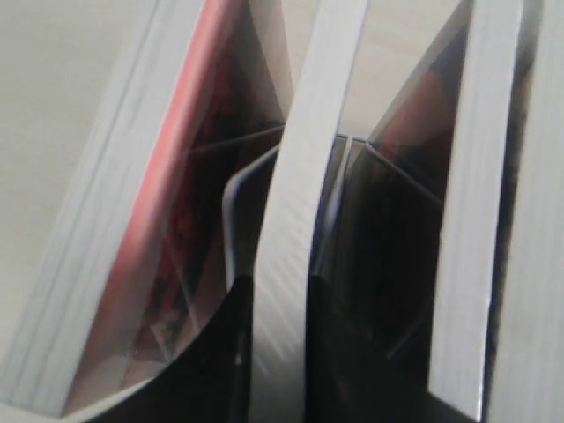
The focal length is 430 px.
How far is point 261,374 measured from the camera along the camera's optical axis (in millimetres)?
87

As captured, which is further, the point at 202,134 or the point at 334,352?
the point at 202,134

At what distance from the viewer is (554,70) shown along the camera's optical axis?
0.338ft

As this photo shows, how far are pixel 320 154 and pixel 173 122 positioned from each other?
36 mm

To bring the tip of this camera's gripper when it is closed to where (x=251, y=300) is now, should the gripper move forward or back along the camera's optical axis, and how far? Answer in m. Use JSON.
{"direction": "back", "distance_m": 0.019}

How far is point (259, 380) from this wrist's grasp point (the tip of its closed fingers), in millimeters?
34

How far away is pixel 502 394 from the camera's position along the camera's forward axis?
8.7 cm

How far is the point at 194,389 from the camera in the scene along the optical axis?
0.067 metres

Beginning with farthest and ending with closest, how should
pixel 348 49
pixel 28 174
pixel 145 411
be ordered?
1. pixel 28 174
2. pixel 348 49
3. pixel 145 411

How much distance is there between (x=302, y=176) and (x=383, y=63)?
266mm

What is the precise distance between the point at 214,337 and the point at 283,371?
0.61 inches

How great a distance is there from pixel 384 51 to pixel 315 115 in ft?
0.857

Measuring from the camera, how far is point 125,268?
0.098 m

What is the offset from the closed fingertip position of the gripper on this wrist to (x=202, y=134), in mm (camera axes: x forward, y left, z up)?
(5, 22, 49)

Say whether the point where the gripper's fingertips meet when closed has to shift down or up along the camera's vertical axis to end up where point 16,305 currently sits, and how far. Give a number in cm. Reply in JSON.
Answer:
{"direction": "down", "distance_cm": 4.2}

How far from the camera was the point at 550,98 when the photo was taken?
3.99 inches

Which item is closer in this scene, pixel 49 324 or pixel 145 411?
pixel 145 411

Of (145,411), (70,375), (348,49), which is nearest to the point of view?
(145,411)

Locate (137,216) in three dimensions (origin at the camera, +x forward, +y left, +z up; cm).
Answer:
(9.9, 3.2, -0.5)

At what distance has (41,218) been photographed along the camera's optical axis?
305 millimetres

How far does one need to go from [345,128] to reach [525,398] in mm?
253

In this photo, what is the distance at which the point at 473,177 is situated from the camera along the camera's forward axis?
101 millimetres

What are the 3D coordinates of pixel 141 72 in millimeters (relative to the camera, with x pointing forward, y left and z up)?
(106, 34, 30)

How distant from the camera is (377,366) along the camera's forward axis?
3.01 inches

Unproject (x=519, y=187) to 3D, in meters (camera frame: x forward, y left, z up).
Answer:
(0.097, -0.053, 0.002)

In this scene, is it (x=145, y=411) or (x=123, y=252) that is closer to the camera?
(x=145, y=411)

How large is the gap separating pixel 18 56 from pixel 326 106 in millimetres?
321
